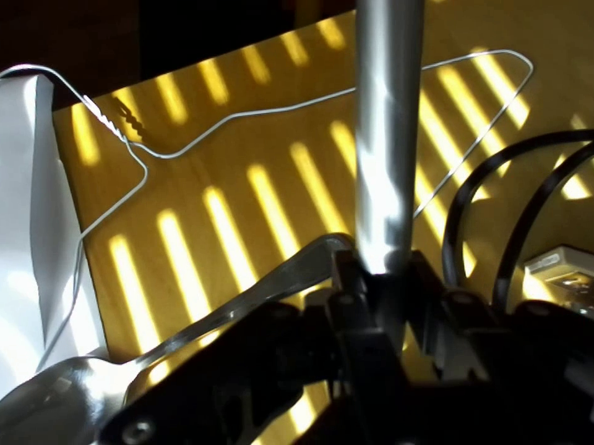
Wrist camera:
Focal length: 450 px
distance camera pixel x=72, y=199
Answer in centimetres. roughly 25.1 centimeters
closest to cam between the spatula near x=388, y=135 and pixel x=28, y=408? the spatula near x=388, y=135
What's the depth to the large shiny spoon near x=54, y=395, in centimetres? roughly 20.7 centimeters
Pixel x=441, y=358 and pixel x=217, y=225: which one is nearer to the camera? pixel x=441, y=358
What distance is pixel x=66, y=280 from the camera at, in centimetres? roughly 23.7 centimeters
How far does the camera sit from pixel x=6, y=420, in centimetres? roughly 19.7 centimeters
